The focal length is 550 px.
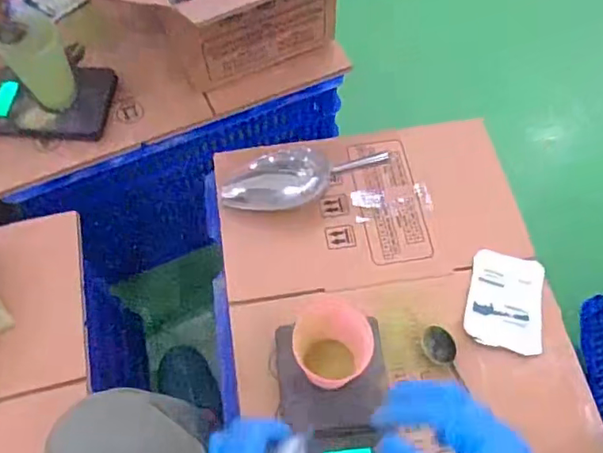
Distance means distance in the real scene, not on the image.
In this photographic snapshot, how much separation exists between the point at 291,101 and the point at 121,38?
28.2cm

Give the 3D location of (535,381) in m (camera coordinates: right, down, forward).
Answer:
(0.287, 0.191, 0.669)

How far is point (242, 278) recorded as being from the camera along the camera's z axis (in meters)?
0.72

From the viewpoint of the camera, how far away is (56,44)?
0.75m

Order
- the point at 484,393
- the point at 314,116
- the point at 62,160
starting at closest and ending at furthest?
the point at 484,393
the point at 62,160
the point at 314,116

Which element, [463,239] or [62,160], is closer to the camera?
[463,239]

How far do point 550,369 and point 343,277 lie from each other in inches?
10.97

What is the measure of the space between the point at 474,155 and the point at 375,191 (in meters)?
0.17

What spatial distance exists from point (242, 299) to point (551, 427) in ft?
1.33

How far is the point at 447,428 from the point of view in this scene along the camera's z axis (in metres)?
0.38

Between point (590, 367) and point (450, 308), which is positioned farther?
point (590, 367)

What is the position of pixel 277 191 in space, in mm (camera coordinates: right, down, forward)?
(-33, -48, 757)

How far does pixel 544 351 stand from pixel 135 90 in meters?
0.69

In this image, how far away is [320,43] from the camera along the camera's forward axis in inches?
33.92

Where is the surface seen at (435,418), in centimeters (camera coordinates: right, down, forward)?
(9.4, 13.5, 38.3)

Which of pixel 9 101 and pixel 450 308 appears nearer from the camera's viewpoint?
pixel 450 308

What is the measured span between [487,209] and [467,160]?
0.08 metres

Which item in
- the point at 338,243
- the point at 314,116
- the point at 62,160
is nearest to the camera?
the point at 338,243

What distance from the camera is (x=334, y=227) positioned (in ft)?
2.50

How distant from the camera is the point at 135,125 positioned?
85.1 cm

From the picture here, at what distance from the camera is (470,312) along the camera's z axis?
2.290 ft

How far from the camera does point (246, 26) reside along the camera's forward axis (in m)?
0.78

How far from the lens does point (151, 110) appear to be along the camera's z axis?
85.4 cm
